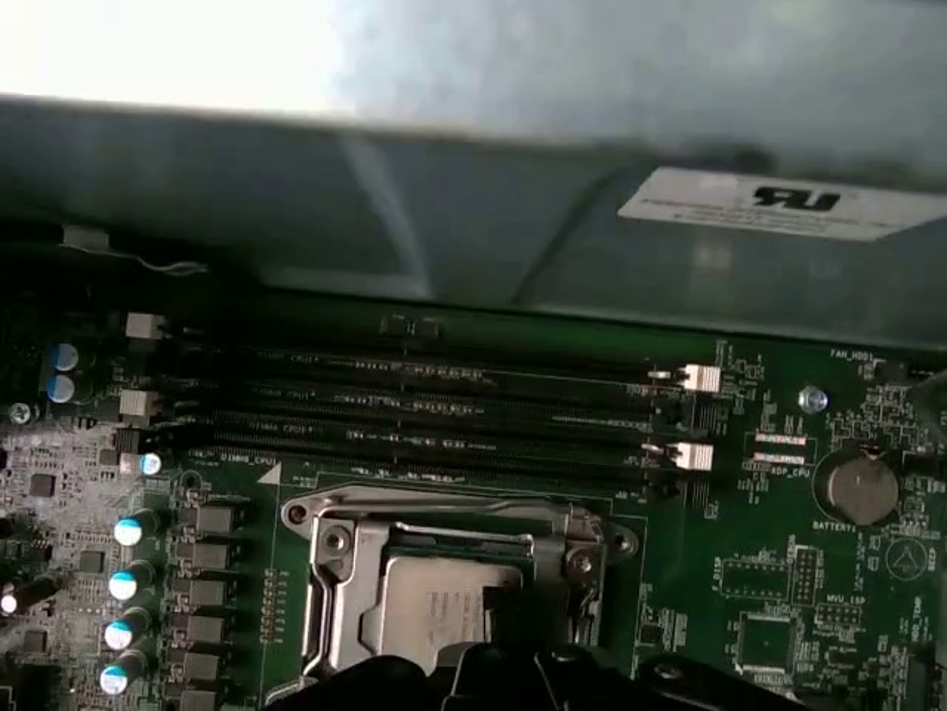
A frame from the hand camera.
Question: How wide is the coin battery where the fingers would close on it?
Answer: 2 centimeters

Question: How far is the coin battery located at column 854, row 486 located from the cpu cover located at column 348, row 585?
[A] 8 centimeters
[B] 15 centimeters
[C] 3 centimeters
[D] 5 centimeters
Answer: B

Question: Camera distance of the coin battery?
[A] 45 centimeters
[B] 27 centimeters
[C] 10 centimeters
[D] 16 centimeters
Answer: D

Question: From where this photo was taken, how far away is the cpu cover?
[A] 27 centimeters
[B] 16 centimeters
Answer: B

